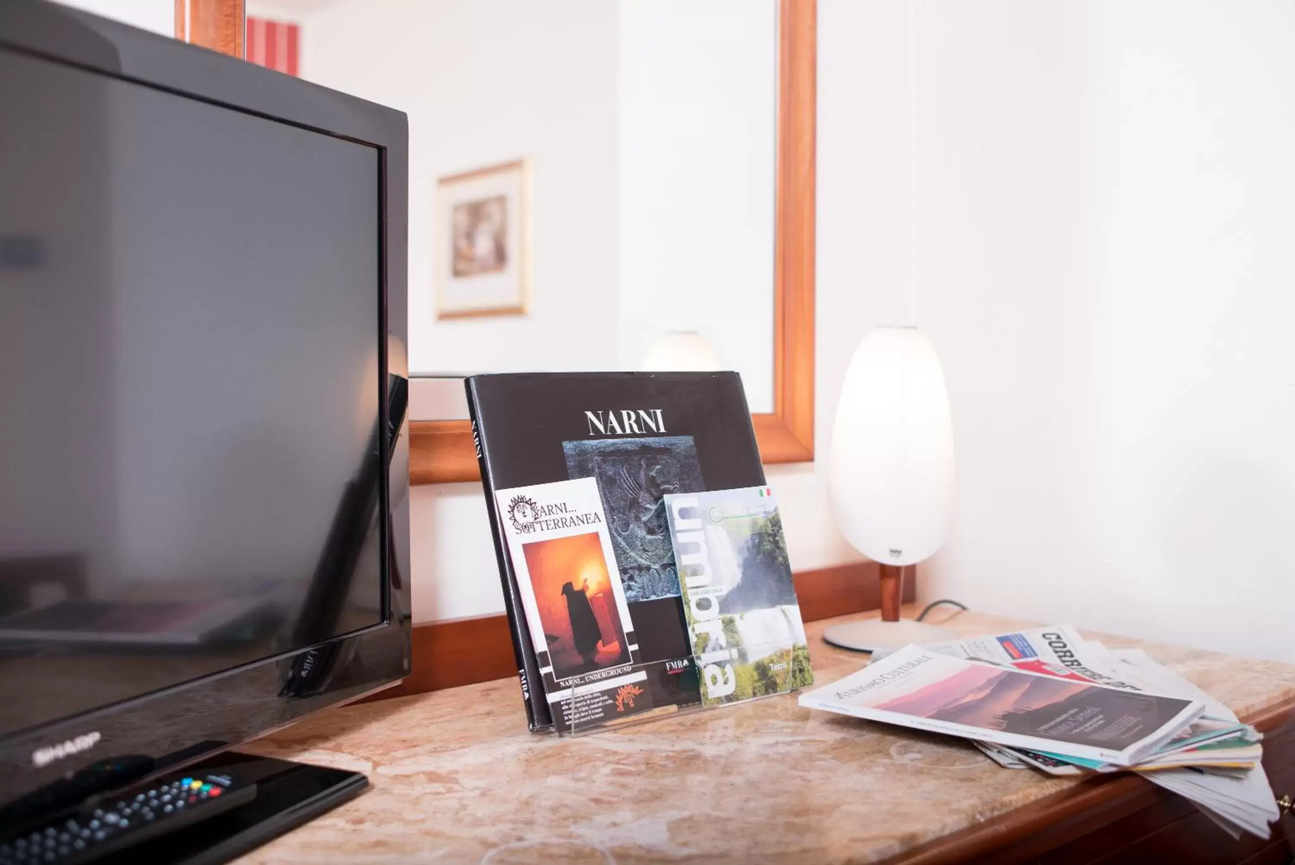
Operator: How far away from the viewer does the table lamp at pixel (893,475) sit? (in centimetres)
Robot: About 133.5 cm
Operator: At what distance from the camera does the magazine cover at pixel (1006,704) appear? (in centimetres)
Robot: About 105.5 cm
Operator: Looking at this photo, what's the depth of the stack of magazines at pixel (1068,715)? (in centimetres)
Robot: About 103.2 cm
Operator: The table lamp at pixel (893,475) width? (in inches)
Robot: About 4.9 in
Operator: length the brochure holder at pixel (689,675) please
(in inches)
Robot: About 8.6 in
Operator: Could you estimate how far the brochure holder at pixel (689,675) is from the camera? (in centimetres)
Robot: About 110.6 cm
